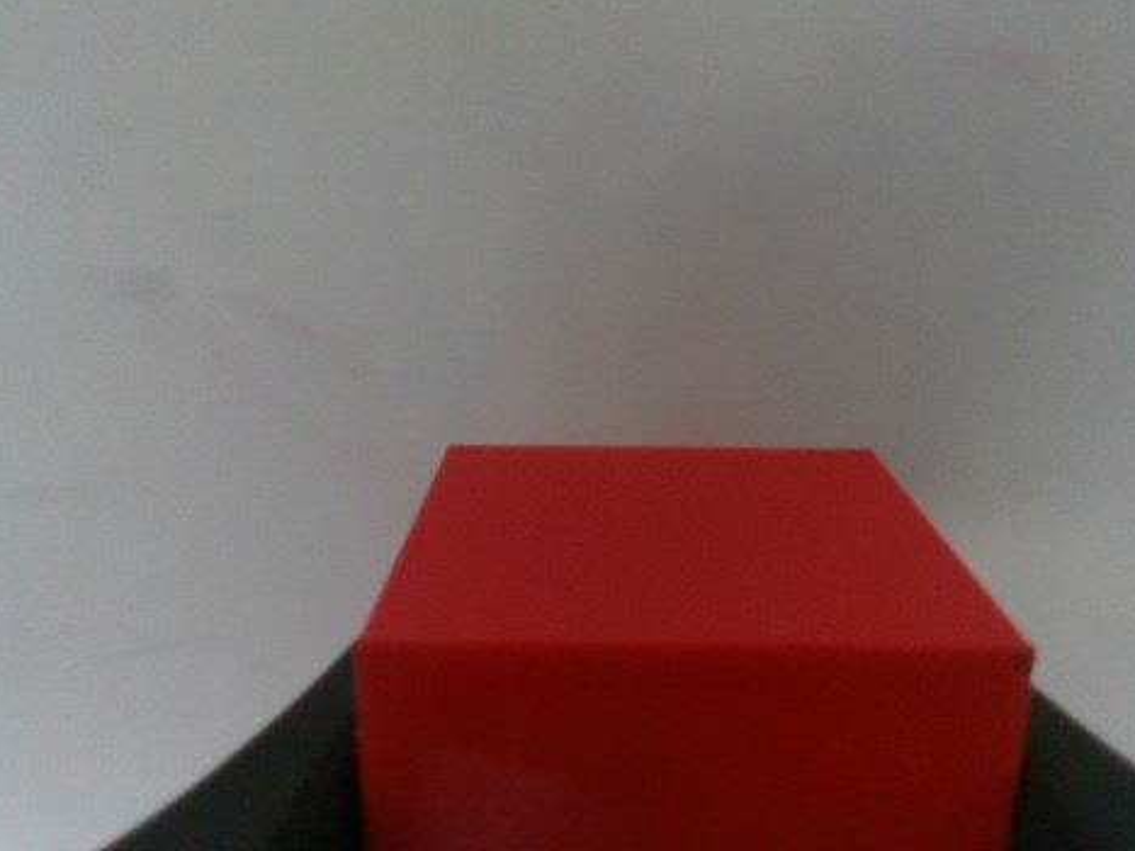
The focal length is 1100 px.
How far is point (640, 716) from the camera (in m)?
0.092
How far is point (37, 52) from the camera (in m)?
0.167
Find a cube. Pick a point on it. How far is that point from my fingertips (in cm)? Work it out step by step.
Where the fingertips would meet: at (664, 704), depth ≈ 11.9 cm
Cube: at (691, 645), depth ≈ 9.2 cm
Forward = object depth - fingertip depth = 9.2 - 11.9 = -2.7 cm
Right of the fingertips ≈ 0.1 cm
Down from the fingertips ≈ -1.2 cm
Straight-line distance = √(forward² + right² + down²) = √((-2.7)² + 0.1² + (-1.2)²) = 3.0 cm
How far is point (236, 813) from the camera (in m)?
0.077
